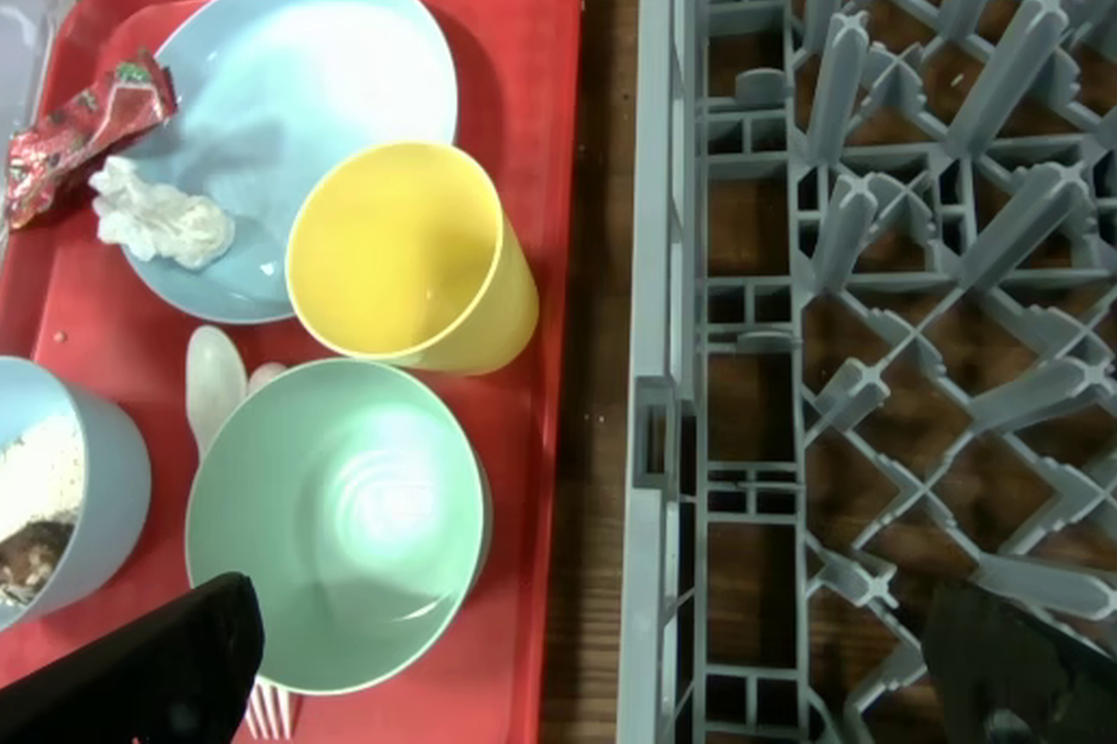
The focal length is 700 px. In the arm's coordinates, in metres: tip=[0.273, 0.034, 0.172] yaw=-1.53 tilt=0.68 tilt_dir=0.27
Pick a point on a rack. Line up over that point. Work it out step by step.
Rack: at (945, 292)
Spot straight below the gripper: (656, 569)
Gap right in the picture ≈ 0.102 m
Gap up in the picture ≈ 0.096 m
Picture right, in the arm's axes = (cos(yaw), sin(yaw)) = (cos(-1.53), sin(-1.53)) = (0.041, -0.999)
Picture up, in the arm's axes = (-sin(yaw), cos(yaw)) = (0.999, 0.041)
Move = gap right · picture right + gap up · picture up = 0.102 · (0.041, -0.999) + 0.096 · (0.999, 0.041) = (0.100, -0.098) m
Goal = tip + move = (0.273, 0.034) + (0.100, -0.098) = (0.373, -0.064) m
Length of the move = √(0.100² + (-0.098)²) = 0.140 m
Already lined up (within 0.02 m)? 0.140 ≥ 0.02, so no
